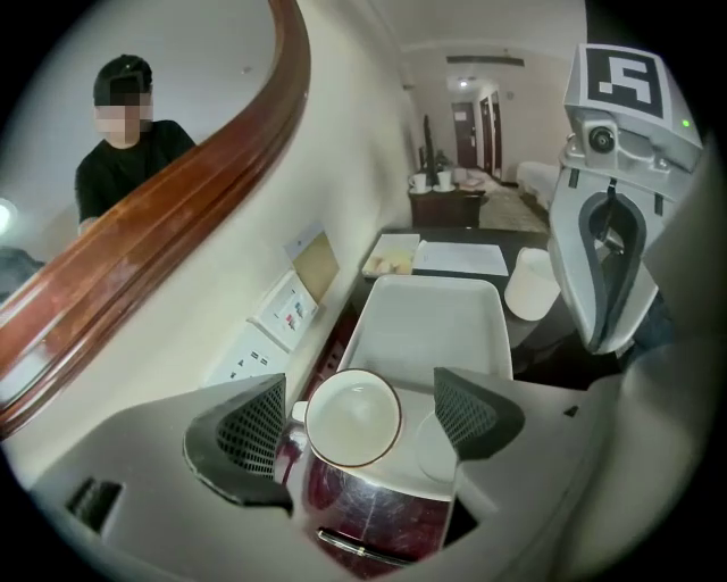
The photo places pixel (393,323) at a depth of 282 mm.
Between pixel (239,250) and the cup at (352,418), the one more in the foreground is the cup at (352,418).
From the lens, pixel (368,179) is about 469 mm away.
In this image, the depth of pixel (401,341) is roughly 255 mm.
